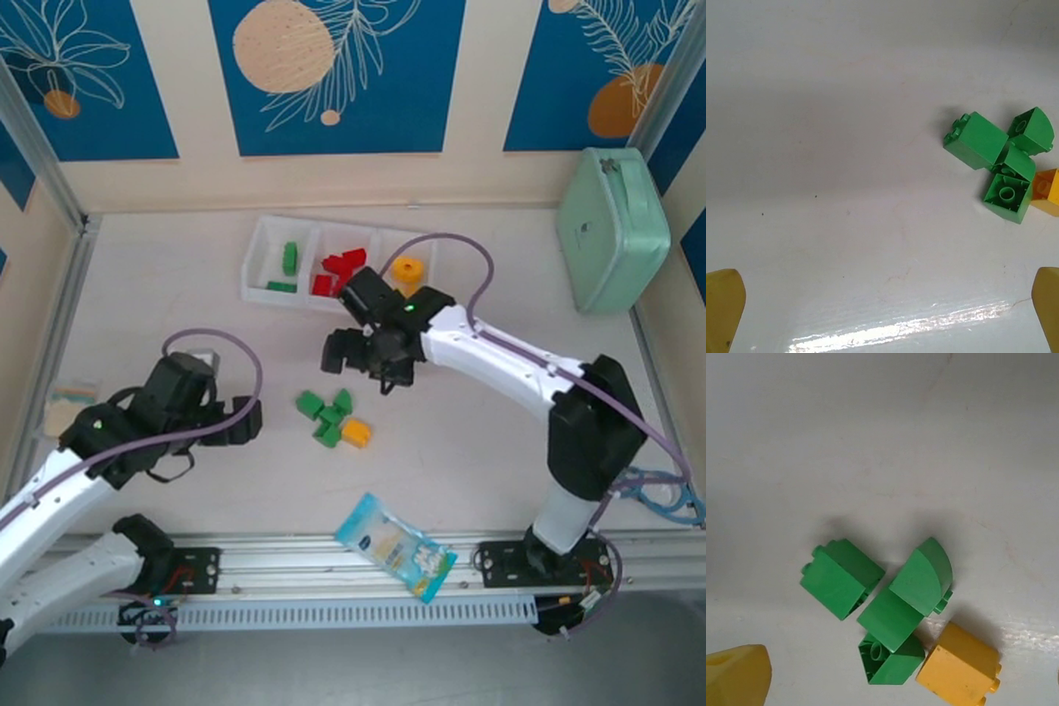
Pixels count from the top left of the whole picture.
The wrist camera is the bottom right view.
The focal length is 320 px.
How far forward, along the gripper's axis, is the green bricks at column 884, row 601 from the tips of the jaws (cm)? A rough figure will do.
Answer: About 9cm
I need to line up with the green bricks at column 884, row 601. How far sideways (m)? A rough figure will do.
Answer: 0.02m to the left
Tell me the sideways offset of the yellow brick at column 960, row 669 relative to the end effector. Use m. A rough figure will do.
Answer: 0.03m to the right
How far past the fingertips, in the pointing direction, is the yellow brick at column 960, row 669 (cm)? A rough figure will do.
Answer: About 7cm
